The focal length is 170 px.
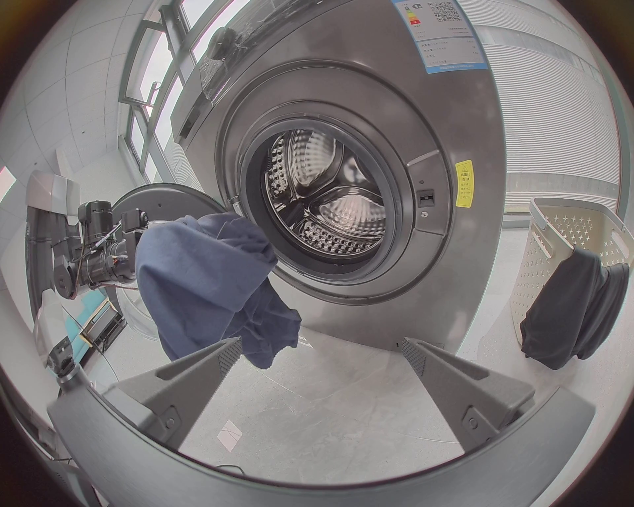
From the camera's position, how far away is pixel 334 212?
0.618 meters

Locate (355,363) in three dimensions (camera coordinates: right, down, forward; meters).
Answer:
(0.117, 0.348, 0.475)

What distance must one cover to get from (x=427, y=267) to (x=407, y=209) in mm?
100

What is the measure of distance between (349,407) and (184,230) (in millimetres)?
550

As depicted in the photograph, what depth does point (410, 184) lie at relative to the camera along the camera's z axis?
0.612 feet

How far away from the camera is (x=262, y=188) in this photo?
385 millimetres

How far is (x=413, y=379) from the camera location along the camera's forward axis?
0.366 meters

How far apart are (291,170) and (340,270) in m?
0.430

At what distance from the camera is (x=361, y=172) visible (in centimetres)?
46.1

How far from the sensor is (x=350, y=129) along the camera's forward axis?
0.175 meters

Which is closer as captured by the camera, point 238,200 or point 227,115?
point 227,115

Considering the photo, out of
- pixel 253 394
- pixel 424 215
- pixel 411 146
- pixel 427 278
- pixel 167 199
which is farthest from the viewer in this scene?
pixel 253 394

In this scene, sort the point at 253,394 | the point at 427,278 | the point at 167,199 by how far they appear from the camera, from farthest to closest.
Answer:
the point at 253,394
the point at 167,199
the point at 427,278

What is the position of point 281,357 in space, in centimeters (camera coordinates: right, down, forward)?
(-13.7, 39.7, 58.0)

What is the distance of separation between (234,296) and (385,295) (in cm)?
27.8

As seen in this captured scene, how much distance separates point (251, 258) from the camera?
172mm

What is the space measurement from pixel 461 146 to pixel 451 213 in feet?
0.263

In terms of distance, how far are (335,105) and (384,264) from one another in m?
0.245

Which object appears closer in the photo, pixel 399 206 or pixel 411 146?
pixel 411 146

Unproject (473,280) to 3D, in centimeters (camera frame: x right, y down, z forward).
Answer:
(23.9, 4.3, 20.4)

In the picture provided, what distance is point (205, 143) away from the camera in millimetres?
288

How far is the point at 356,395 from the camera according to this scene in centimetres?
39.2

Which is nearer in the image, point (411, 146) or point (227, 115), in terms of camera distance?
point (411, 146)
